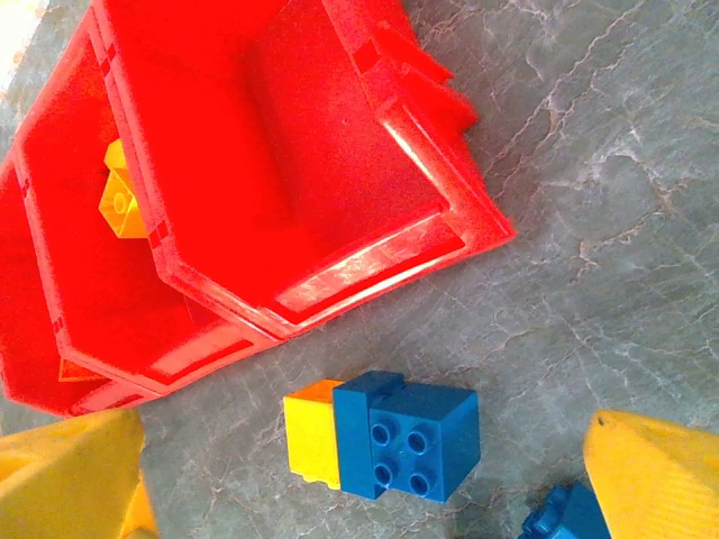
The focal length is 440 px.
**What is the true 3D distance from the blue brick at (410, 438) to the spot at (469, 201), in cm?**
9 cm.

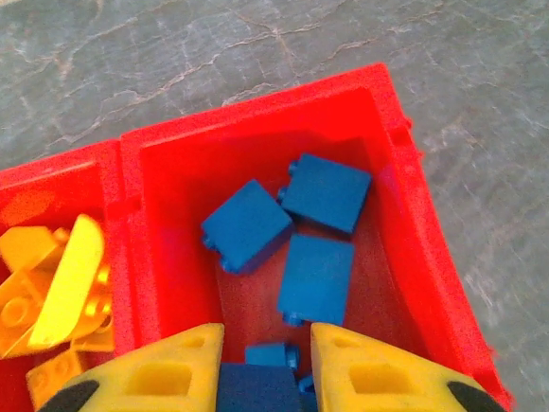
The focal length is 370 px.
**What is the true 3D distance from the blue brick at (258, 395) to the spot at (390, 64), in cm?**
22 cm.

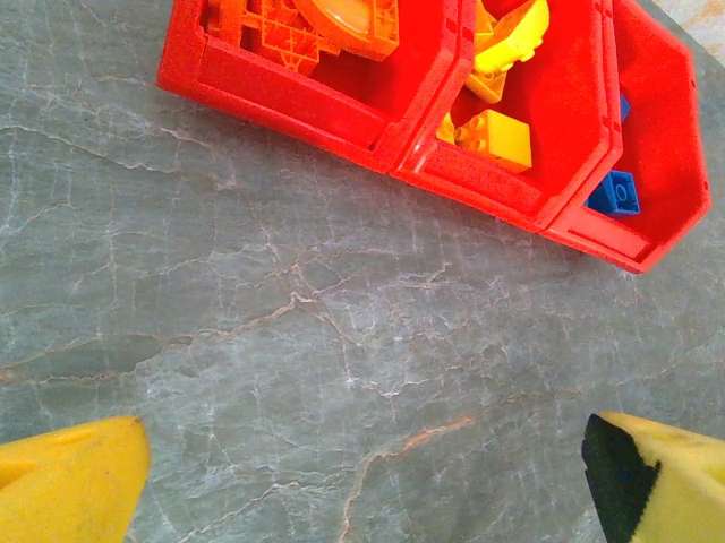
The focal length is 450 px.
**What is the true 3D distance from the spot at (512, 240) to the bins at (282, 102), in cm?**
20 cm.

